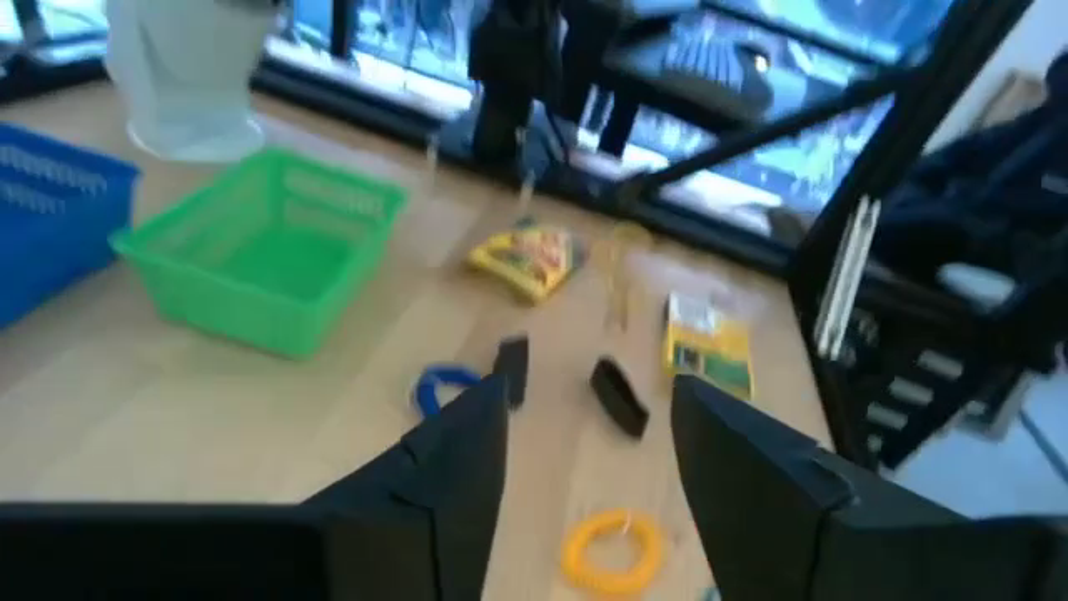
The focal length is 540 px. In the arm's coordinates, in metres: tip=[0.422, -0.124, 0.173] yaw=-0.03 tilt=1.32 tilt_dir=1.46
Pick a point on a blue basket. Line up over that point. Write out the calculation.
Blue basket: pixel (64, 184)
Going straight down, the gripper lands: below the picture
Offset right in the picture ≈ -0.282 m
Offset up in the picture ≈ 0.243 m
Picture right, in the arm's axes = (cos(yaw), sin(yaw)) = (cos(-0.03), sin(-0.03)) = (1.000, -0.030)
Picture up, in the arm's axes = (-sin(yaw), cos(yaw)) = (0.030, 1.000)
Move = offset right · picture right + offset up · picture up = -0.282 · (1.000, -0.030) + 0.243 · (0.030, 1.000) = (-0.275, 0.251) m
Goal = tip + move = (0.422, -0.124) + (-0.275, 0.251) = (0.147, 0.127) m
Distance to move = √((-0.275)² + 0.251²) = 0.372 m
Lined up to begin with (within 0.02 m)? 0.372 ≥ 0.02, so no
